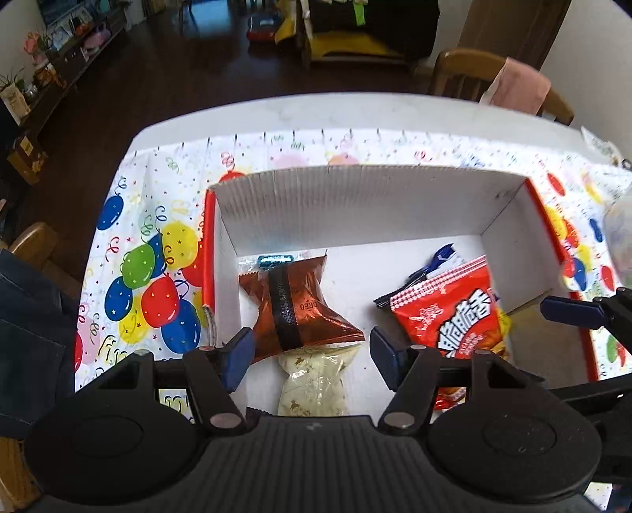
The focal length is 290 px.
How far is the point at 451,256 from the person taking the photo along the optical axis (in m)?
0.277

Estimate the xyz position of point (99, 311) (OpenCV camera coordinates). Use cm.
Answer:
(-23.0, 5.2, 25.6)

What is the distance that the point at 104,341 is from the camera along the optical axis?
243mm

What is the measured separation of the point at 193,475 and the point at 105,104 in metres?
2.499

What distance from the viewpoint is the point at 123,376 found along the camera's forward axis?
0.248 ft

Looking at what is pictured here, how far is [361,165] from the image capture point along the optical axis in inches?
7.99

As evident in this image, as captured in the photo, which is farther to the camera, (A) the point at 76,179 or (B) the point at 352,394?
(A) the point at 76,179

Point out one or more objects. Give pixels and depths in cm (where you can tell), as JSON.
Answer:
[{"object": "red bag", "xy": [454, 312], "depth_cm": 21.1}, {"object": "cream packet", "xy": [316, 379], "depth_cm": 20.3}, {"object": "clear plastic bag", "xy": [619, 237]}, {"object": "copper-brown snack packet", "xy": [292, 304], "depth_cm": 20.7}, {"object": "red cardboard box", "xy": [356, 205], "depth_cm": 23.9}, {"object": "small blue wrapped candy", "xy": [275, 259]}]

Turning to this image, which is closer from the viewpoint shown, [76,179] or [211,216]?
[211,216]

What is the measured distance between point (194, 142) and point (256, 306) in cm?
24.8

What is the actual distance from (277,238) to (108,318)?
20.1 centimetres

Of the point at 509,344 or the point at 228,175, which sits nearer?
the point at 509,344

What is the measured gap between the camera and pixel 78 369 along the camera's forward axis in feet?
0.742

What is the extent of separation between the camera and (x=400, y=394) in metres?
0.071

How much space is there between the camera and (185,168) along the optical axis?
1.103ft

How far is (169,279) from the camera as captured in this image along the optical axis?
273 millimetres

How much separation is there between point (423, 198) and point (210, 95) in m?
1.779

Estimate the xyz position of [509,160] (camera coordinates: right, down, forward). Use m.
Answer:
(0.308, -0.161, 0.369)
